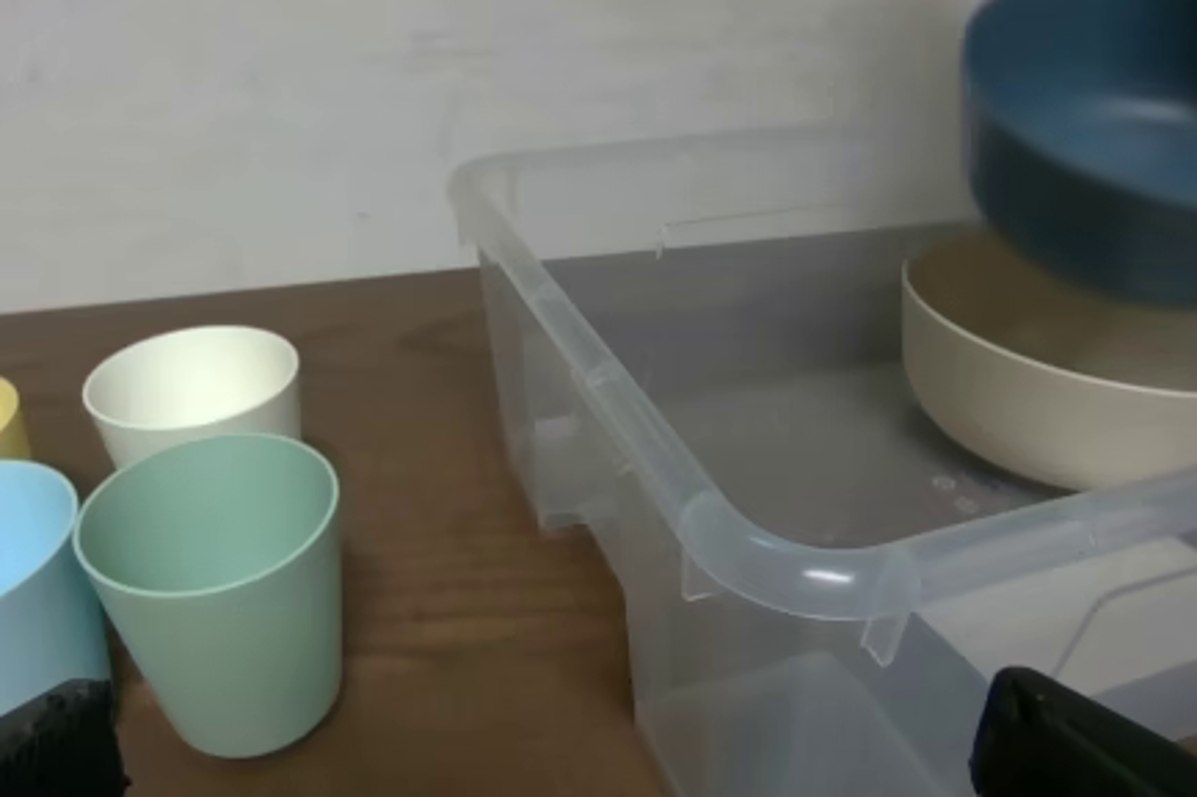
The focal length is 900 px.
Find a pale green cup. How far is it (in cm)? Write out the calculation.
Location: (208, 525)
Opposite edges: (204, 440), (213, 754)
Apparent span = √((213 - 204)² + (754 - 440)²) = 314 px
True span ≈ 10.1 cm
Distance from the camera = focal length · true span / apparent span = 900 · 10.1 / 314 = 28.9 cm
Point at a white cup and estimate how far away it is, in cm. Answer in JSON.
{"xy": [202, 384], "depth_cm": 36.5}
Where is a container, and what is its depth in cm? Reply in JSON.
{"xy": [845, 569], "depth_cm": 16.3}
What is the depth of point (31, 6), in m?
0.497
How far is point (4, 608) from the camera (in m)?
0.241
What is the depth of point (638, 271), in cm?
41.0
